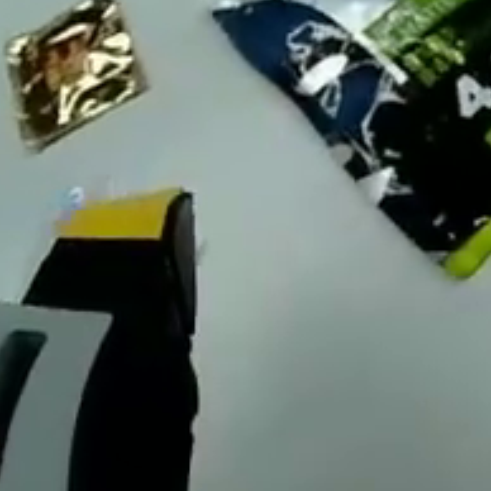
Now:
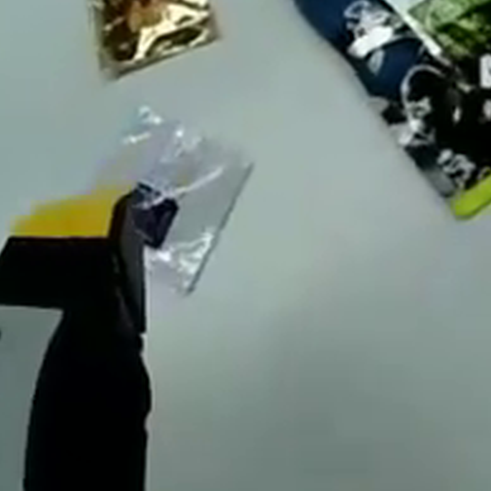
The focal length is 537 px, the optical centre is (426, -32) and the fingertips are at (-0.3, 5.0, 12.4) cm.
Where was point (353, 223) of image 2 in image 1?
[321, 302]
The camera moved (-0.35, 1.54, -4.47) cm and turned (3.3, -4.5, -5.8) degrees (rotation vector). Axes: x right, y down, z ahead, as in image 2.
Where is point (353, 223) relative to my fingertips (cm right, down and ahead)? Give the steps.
In image 1: (321, 302)
Lens distortion: too large to triangulate
Depth ≈ 18.7 cm
Right of the camera ≈ -2.8 cm
Down from the camera ≈ 9.7 cm
Offset = (right, down, depth) − fingertips = (-2.8, 9.7, 18.7) − (-0.3, 5.0, 12.4) = (-2.5, 4.7, 6.3) cm
Between the fingers? no
